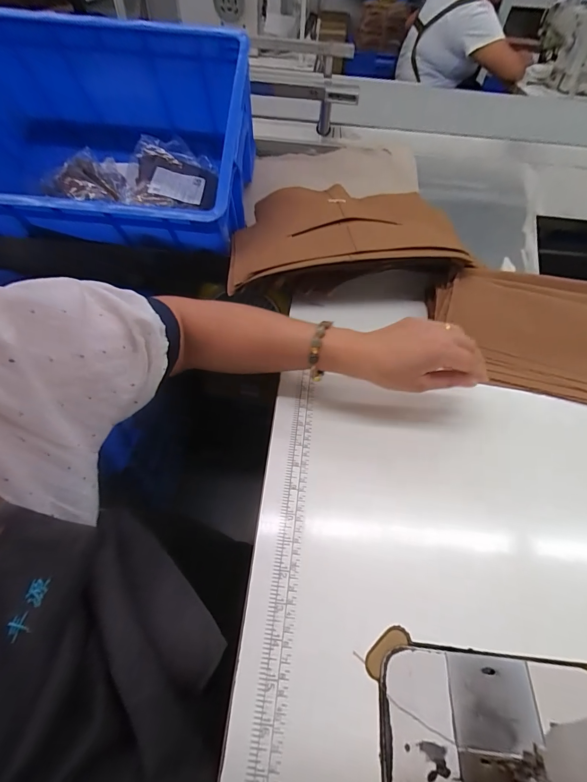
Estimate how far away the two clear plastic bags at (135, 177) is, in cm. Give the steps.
Endpoints: (44, 179), (216, 189)
Physical size ≈ 33.8 cm
Size in pixels = √((216 − 44)² + (189 − 179)²) = 172 px
Focal length ≈ 360 px
Distance from the camera = focal length × physical size / size in pixels = 360 × 33.8 / 172 = 70.7 cm
